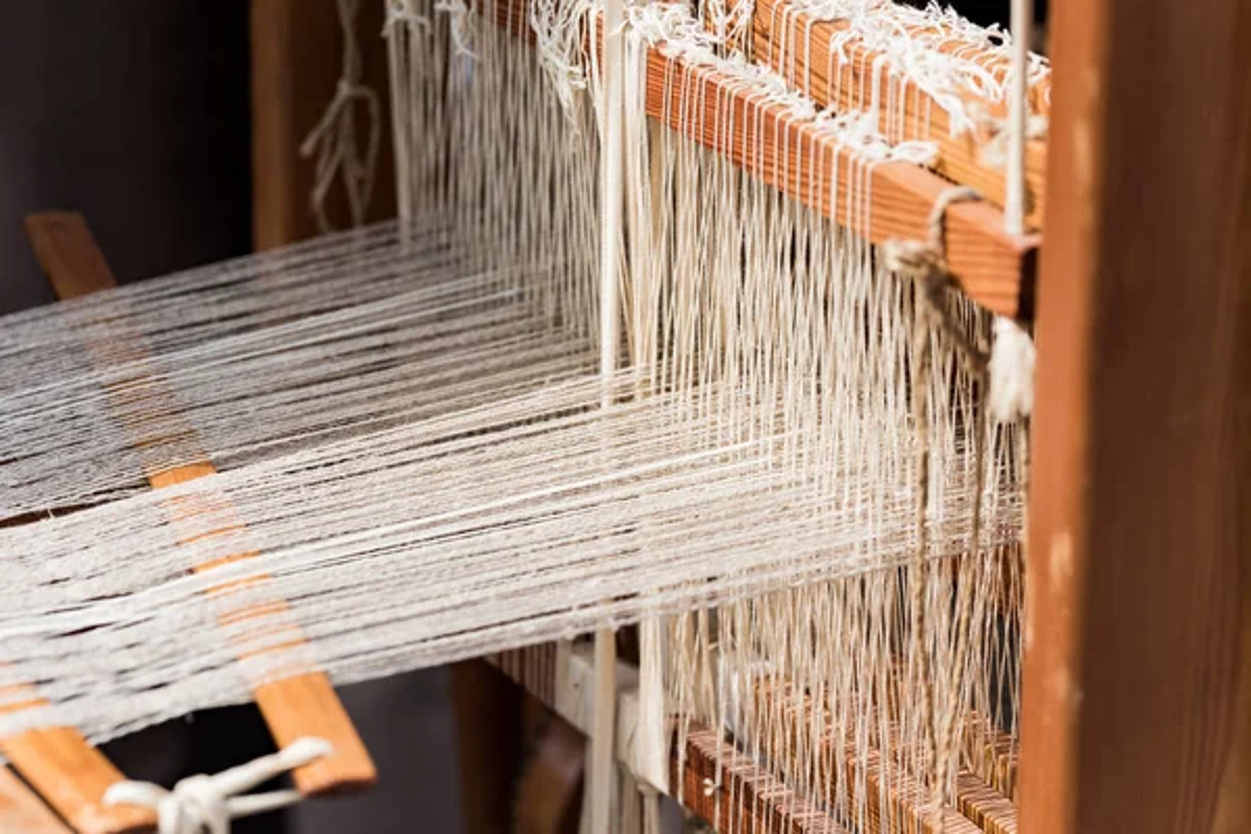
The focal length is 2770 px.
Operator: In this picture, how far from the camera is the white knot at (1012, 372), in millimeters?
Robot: 1433 millimeters
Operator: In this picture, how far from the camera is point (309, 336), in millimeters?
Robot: 1991 millimeters
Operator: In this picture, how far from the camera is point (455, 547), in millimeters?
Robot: 1589 millimeters
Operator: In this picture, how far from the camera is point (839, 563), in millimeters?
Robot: 1579 millimeters
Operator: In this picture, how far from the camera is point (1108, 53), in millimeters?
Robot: 1348 millimeters
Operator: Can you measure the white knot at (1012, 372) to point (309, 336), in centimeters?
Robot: 70.4 centimeters
